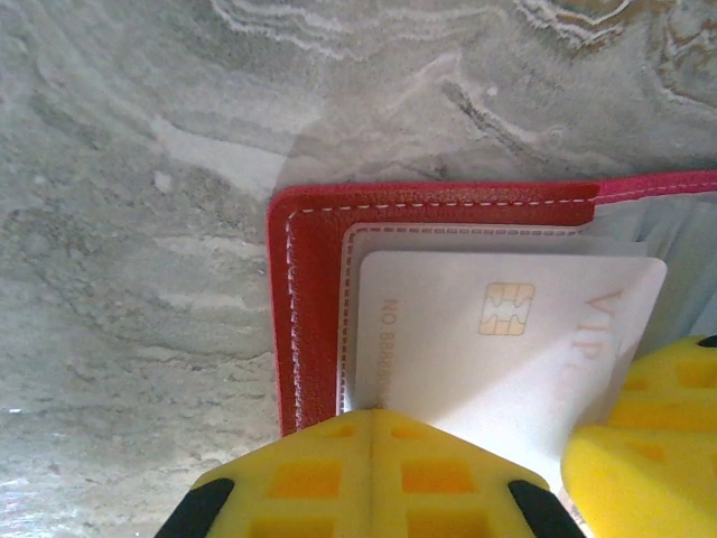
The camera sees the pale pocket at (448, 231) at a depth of 8 cm.
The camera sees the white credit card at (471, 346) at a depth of 9 cm.
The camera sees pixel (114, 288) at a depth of 7 cm.
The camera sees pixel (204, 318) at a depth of 7 cm.
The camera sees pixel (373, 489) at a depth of 6 cm.
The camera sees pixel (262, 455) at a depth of 7 cm.
